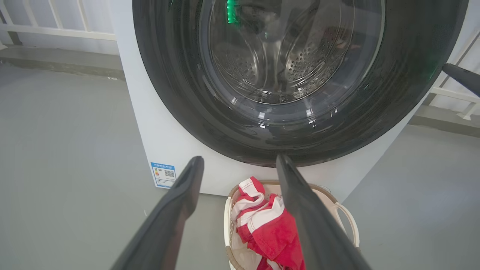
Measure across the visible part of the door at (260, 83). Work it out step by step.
Real size ≈ 46.7 cm
Edges: (152, 83), (433, 83)
Size in pixels = 433 - 152 = 281 px
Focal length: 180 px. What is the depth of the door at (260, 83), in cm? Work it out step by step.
Depth = focal length × real size / size in pixels = 180 × 46.7 / 281 = 29.9 cm
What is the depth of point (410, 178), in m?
0.760
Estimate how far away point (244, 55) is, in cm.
36.1
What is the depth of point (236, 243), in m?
0.424
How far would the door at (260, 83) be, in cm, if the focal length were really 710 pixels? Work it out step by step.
Depth = focal length × real size / size in pixels = 710 × 46.7 / 281 = 118.0 cm
